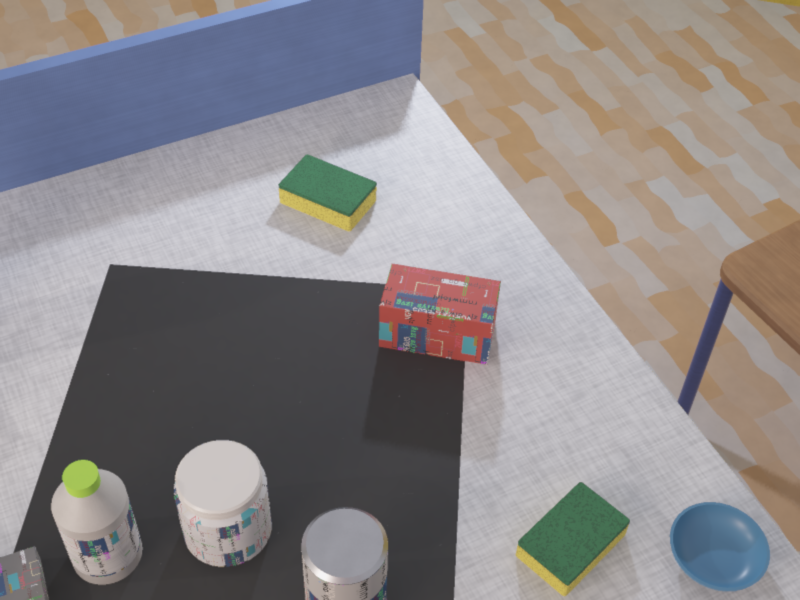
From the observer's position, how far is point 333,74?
1.505 metres

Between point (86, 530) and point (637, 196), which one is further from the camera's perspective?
point (637, 196)

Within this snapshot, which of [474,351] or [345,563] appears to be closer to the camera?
[345,563]

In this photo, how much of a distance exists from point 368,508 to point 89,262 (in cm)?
46.4

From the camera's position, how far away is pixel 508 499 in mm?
1121

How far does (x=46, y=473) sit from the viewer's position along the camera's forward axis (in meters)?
1.128

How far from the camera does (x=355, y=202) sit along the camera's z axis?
4.430 feet

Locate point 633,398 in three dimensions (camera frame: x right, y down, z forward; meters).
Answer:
(0.250, 0.105, 1.207)

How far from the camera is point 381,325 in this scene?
121.7 centimetres

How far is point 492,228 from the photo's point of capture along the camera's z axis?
1372 millimetres

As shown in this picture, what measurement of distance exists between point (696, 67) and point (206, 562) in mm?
2283

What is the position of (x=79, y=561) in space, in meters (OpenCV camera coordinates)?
(-0.290, 0.237, 1.023)

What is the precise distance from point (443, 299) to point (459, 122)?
1.639m

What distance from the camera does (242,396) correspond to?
1.196 meters

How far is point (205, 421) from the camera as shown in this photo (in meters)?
1.174

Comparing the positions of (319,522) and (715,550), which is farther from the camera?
(715,550)

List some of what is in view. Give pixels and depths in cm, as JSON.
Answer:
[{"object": "bowl", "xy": [719, 546], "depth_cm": 108.8}]

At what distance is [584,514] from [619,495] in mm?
65
